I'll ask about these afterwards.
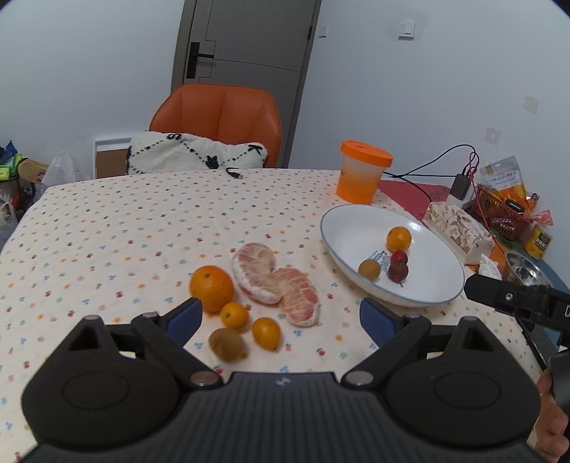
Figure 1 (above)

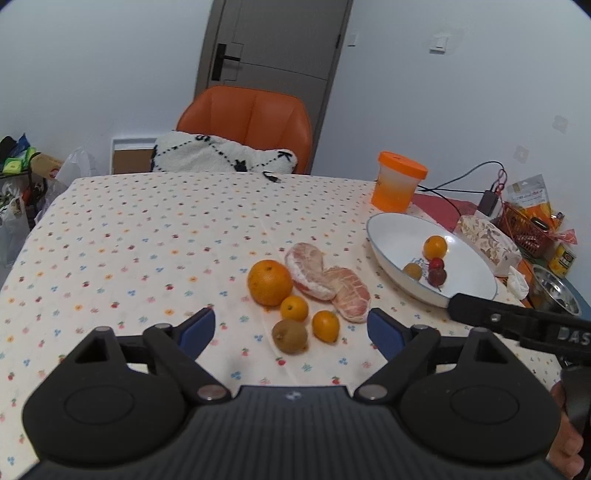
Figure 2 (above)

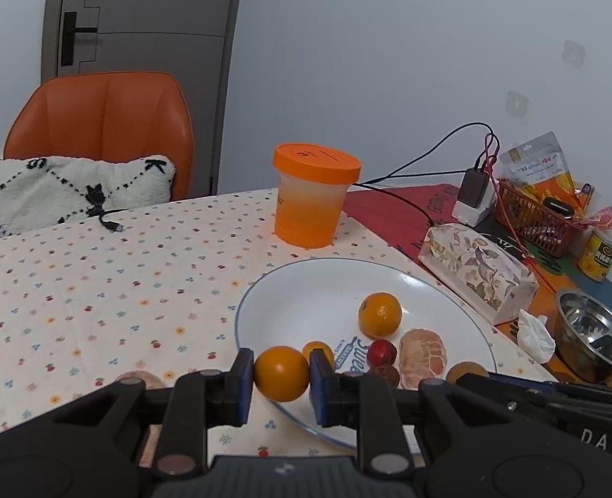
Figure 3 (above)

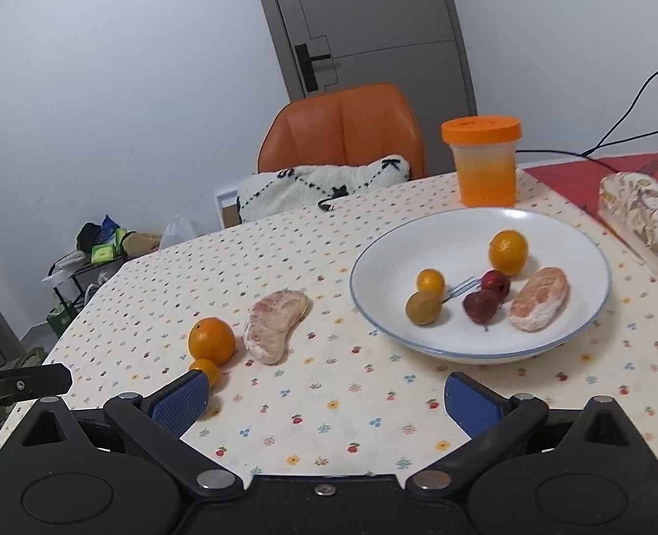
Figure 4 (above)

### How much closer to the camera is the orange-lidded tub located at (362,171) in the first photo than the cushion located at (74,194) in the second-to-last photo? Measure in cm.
18.7 centimetres.

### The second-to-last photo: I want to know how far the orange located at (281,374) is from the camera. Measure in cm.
13.5 centimetres.

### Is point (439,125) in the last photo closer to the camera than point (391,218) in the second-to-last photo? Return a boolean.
False

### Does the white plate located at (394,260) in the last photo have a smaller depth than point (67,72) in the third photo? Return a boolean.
True

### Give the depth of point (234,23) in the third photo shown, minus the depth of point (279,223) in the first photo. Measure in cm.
113.3 centimetres.

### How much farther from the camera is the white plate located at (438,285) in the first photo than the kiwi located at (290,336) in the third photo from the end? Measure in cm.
9.8 centimetres.

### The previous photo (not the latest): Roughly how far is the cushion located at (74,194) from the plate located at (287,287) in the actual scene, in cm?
60.1 centimetres.

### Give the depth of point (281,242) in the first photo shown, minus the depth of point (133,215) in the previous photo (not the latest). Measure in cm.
-9.2 centimetres.

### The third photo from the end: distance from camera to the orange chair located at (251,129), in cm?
93.5 centimetres.

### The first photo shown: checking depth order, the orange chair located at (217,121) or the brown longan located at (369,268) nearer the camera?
The brown longan.

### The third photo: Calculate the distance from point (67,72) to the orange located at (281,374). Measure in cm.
161.8 centimetres.

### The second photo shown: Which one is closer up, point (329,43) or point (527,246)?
Point (527,246).

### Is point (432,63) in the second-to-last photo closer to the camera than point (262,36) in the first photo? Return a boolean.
True

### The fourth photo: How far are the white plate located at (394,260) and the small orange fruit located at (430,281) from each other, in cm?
5.4 centimetres.

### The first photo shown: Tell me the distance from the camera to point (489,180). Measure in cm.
65.0 centimetres.

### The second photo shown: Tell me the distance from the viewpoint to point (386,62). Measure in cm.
119.3 centimetres.

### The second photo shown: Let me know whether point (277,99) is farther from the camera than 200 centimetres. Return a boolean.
False

